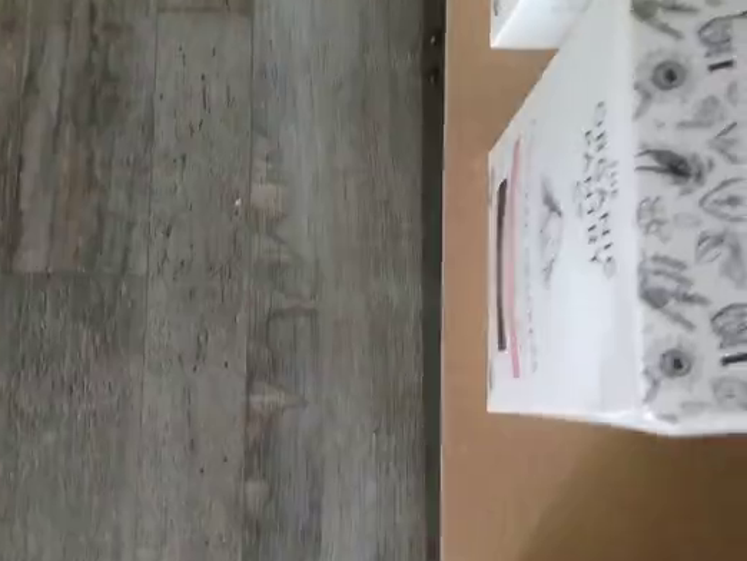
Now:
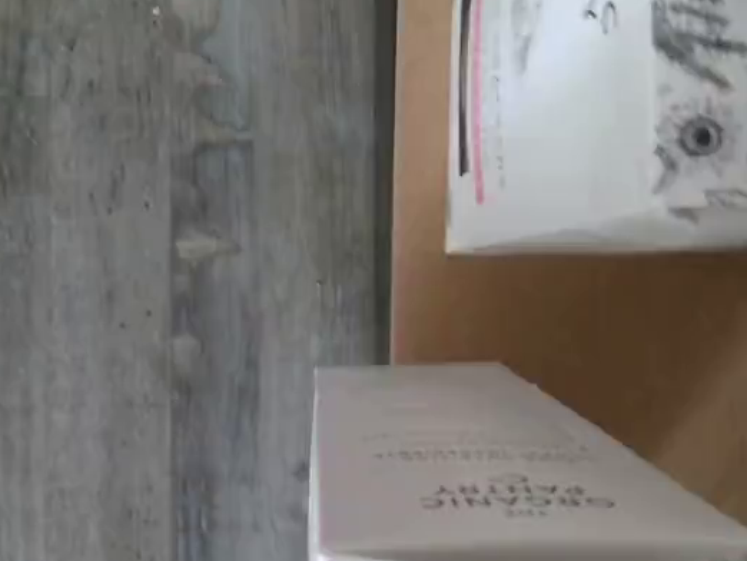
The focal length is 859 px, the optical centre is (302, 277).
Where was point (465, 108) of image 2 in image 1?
[502, 298]
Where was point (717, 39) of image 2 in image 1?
[684, 294]
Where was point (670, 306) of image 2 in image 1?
[686, 464]
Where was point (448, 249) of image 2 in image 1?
[489, 408]
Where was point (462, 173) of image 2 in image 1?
[501, 350]
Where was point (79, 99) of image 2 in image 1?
[172, 275]
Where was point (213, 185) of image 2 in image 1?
[283, 347]
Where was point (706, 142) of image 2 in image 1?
[679, 367]
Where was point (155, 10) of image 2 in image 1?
[237, 202]
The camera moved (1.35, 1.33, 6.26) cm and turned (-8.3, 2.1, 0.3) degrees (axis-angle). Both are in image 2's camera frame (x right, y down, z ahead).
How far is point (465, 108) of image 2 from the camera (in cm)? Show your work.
Same point in image 1: (502, 298)
Lens distortion: small
With the camera's turn undone = (502, 298) rotated by (8.3, -2.1, -0.3) degrees = (470, 172)
Disparity in y = 172 - 108 = 64 px
Pixels from centre = 172 - 277 = -105 px
Depth = (focal length × move down - pixels from centre × move ahead) / disparity = (859 × 1.33 - (-105) × 6.26) / 64 = (1142.47 - (-657.3)) / 64 = 1799.77 / 64 = 28.1 cm
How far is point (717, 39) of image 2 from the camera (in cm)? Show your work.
Same point in image 1: (684, 294)
Lens distortion: small
With the camera's turn undone = (684, 294) rotated by (8.3, -2.1, -0.3) degrees = (649, 168)
Disparity in y = 168 - 39 = 129 px
Pixels from centre = 168 - 277 = -109 px
Depth = (focal length × move down - pixels from centre × move ahead) / disparity = (859 × 1.33 - (-109) × 6.26) / 129 = (1142.47 - (-682.34)) / 129 = 1824.81 / 129 = 14.1 cm
